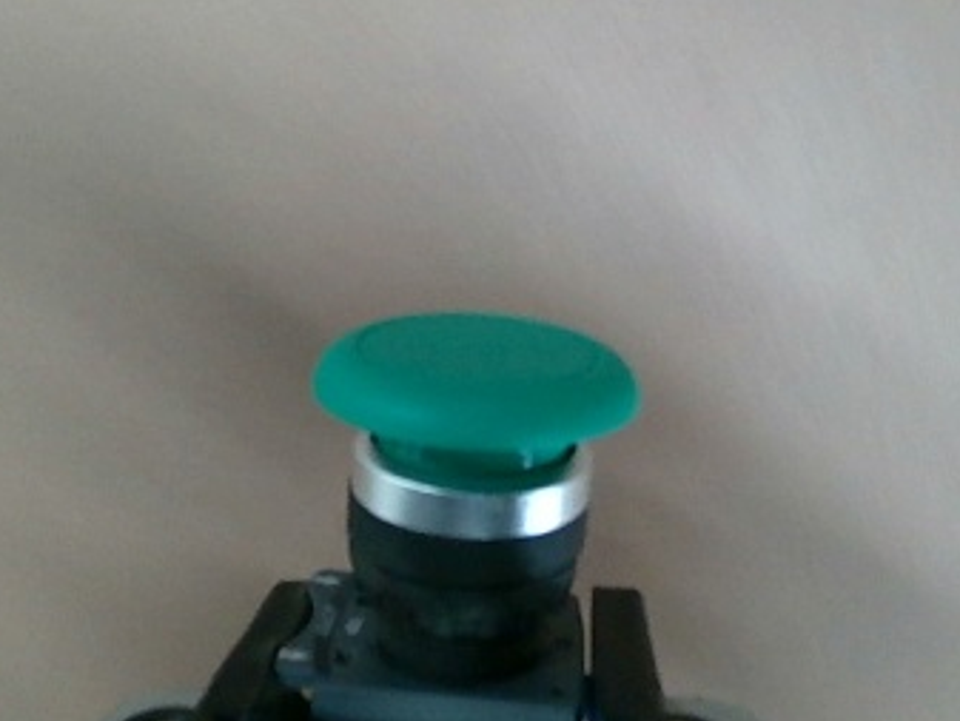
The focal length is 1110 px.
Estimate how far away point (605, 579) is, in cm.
21.0
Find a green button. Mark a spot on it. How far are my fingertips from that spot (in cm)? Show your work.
Where the fingertips would meet: pixel (461, 653), depth ~ 16.4 cm
Green button: pixel (465, 397), depth ~ 12.7 cm
Ahead = object depth - fingertip depth = 12.7 - 16.4 = -3.7 cm
Right of the fingertips ~ 0.3 cm
Down from the fingertips ~ -4.3 cm
Total distance = sqrt(ahead**2 + right**2 + down**2) = sqrt((-3.7)**2 + 0.3**2 + (-4.3)**2) = 5.7 cm
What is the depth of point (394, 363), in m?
0.135
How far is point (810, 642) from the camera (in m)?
0.208
